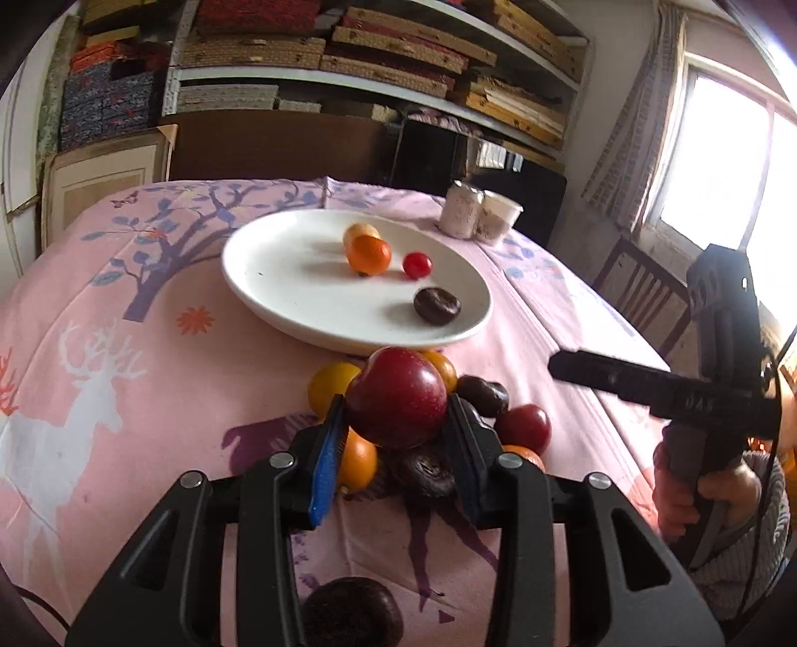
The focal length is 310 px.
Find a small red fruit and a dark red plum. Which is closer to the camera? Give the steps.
Small red fruit: at (417, 264), depth ≈ 31.5 cm
Dark red plum: at (396, 398), depth ≈ 9.8 cm
Comparison: 9.8 < 31.5
Answer: dark red plum
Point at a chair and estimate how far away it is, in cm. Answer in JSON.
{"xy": [643, 293], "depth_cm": 71.4}
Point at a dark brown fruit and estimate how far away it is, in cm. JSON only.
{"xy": [437, 305], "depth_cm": 25.7}
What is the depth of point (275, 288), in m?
0.254
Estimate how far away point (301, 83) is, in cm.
90.7
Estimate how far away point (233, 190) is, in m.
0.433
